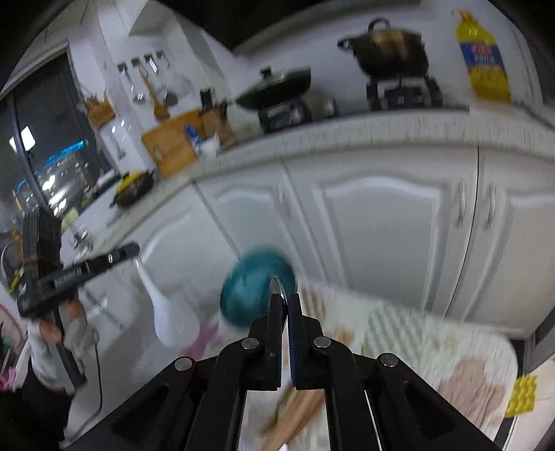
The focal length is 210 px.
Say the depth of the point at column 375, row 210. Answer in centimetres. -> 45.1 cm.
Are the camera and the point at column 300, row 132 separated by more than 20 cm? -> Yes
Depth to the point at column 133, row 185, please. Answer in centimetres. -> I'd estimate 82.1 cm.
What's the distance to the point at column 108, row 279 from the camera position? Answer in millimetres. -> Close to 550 mm.
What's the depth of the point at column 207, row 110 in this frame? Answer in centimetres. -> Somewhere near 75.7 cm.
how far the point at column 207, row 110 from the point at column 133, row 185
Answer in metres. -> I get 0.494 m.
